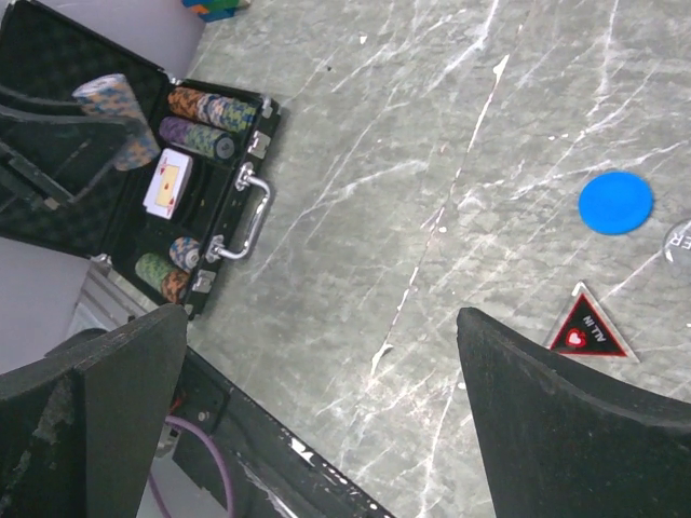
> how about point (78,354), is it farther than 60 mm from the camera
yes
> Distance of point (389,133) from the lens in mm? Just the number.
499
> In this picture, how far from the camera is the blue disc @ (617,203) in mm? Just the number.
365
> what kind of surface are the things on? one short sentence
They're on a grey surface with white marble-like veins.
> At what distance from the camera does point (377,148) appear in mm? Just the number.
504
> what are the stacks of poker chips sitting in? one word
case
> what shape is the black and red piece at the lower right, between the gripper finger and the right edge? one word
triangle
